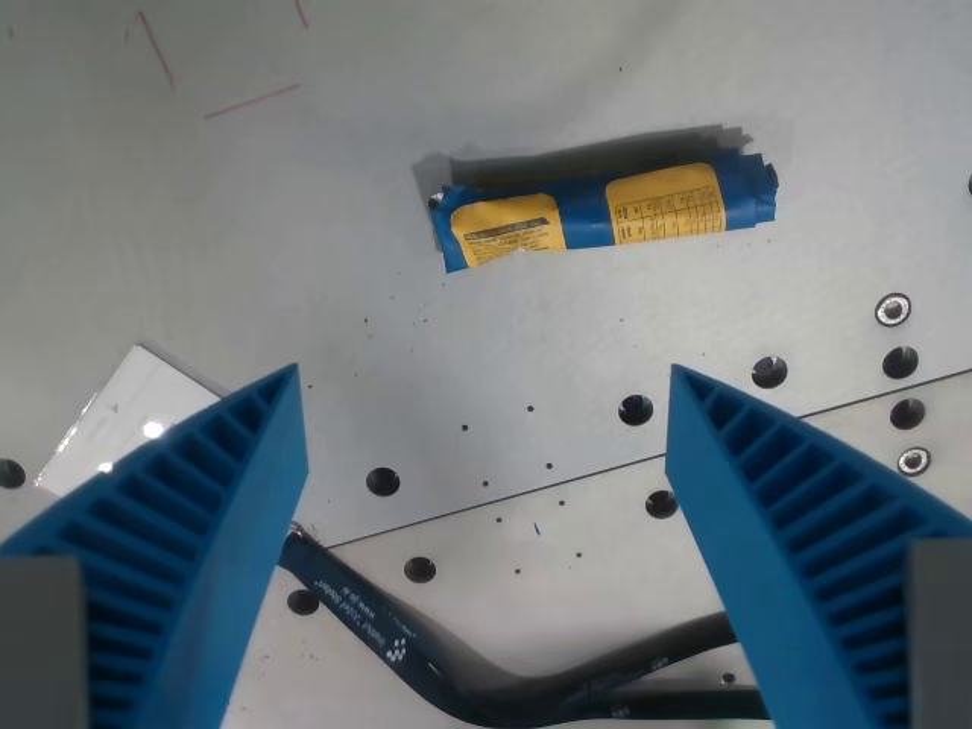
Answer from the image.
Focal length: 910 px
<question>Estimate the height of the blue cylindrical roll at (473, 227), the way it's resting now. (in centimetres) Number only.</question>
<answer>3.4</answer>
